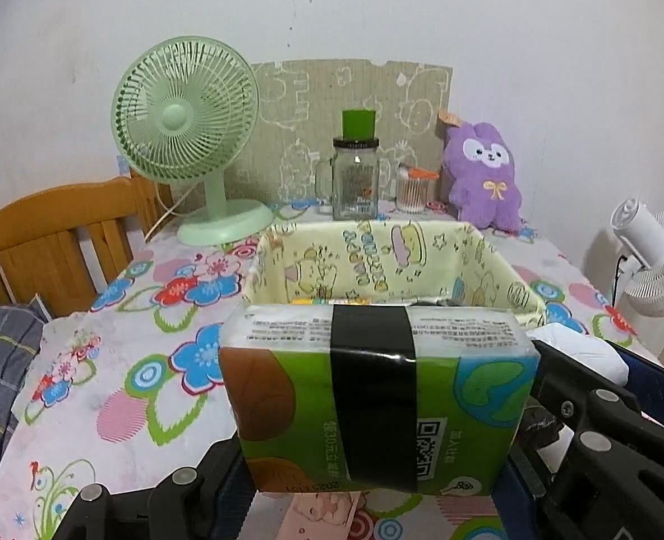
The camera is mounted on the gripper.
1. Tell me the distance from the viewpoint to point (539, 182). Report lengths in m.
Point (539, 182) lies at roughly 0.649 metres from the camera.
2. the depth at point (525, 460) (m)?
In this image, the depth of point (525, 460) is roughly 0.068 metres.
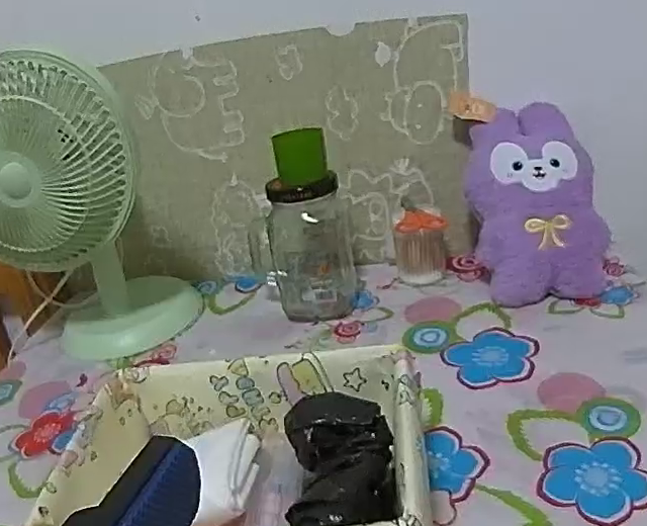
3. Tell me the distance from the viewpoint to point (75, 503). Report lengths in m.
Point (75, 503) lies at roughly 0.305 metres from the camera.
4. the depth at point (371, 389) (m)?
In this image, the depth of point (371, 389) is roughly 0.376 metres.
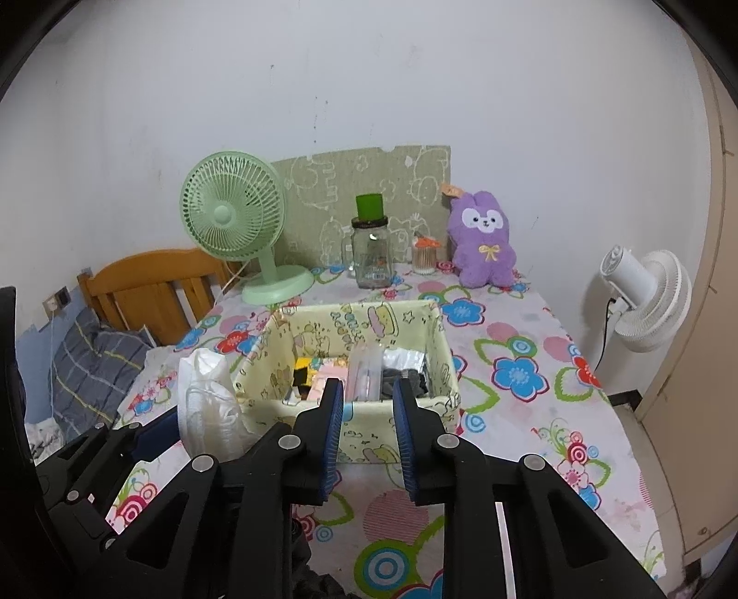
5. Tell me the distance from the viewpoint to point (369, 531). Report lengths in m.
Point (369, 531) lies at roughly 0.195 metres from the camera.
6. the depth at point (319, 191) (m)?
In this image, the depth of point (319, 191) is roughly 0.617 metres.
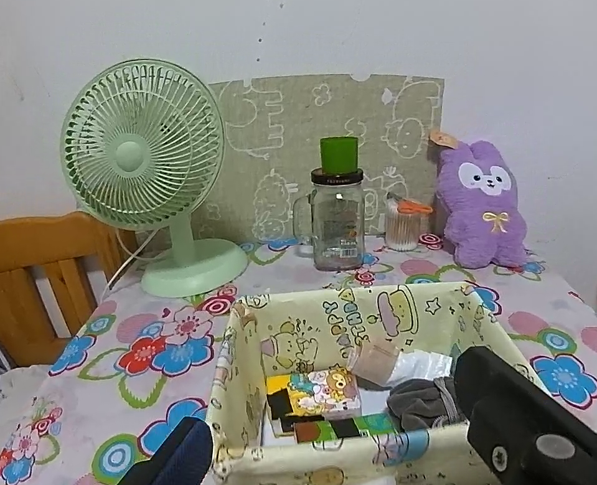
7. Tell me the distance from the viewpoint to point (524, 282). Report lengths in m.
Point (524, 282) lies at roughly 0.475 metres from the camera.
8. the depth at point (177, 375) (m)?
In this image, the depth of point (177, 375) is roughly 0.366 metres.
